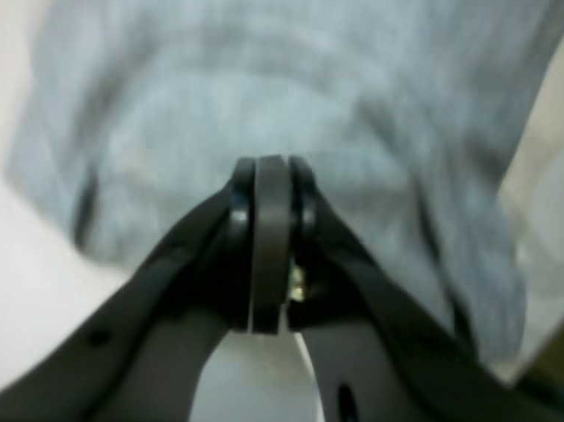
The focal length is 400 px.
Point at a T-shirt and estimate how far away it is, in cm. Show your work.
Pixel: (309, 61)
Opposite edges: (49, 10), (521, 135)
Apparent size = √((521 − 49)² + (135 − 10)²) = 488 px
Real size ≈ 22.9 cm
Distance = focal length × real size / apparent size = 400 × 22.9 / 488 = 18.8 cm
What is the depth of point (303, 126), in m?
0.178
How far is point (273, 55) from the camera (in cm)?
17.9
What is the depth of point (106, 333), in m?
0.063
